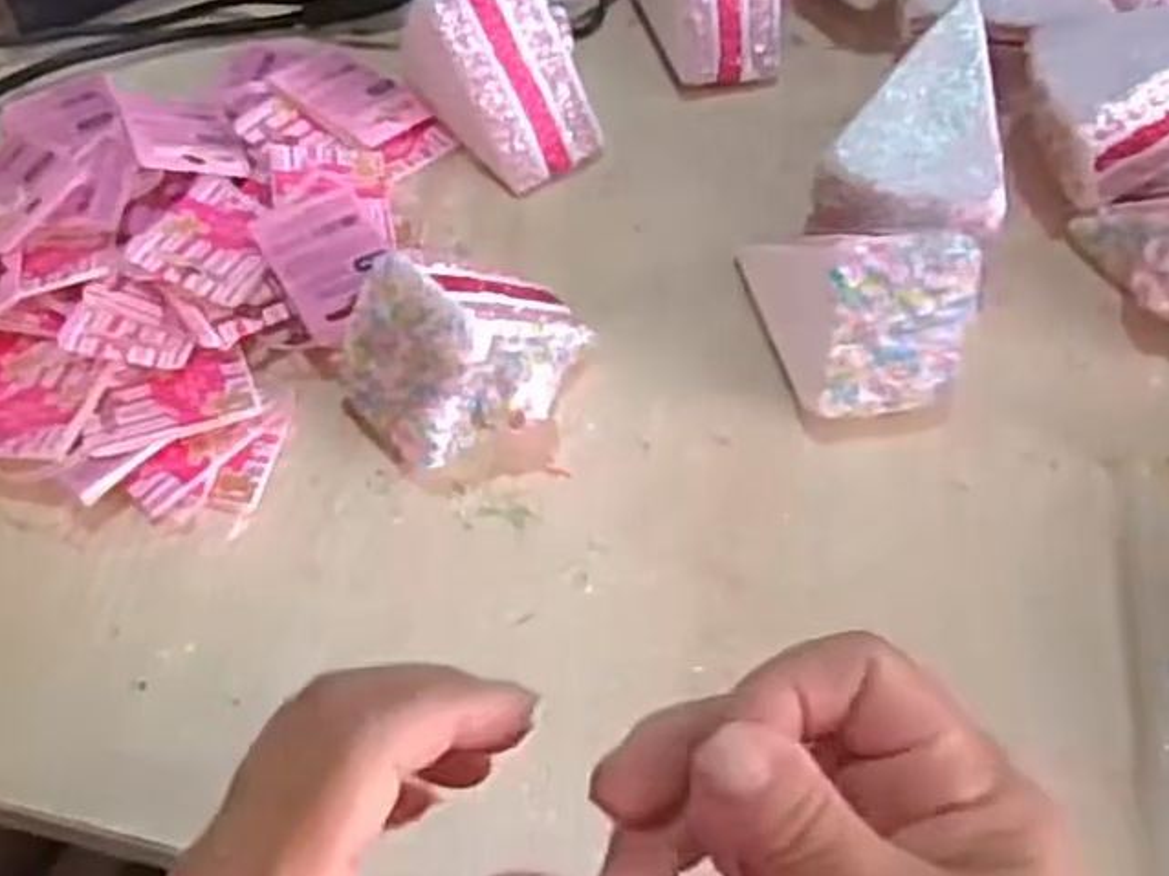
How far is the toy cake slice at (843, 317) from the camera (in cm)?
44.4
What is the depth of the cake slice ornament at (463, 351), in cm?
42.9
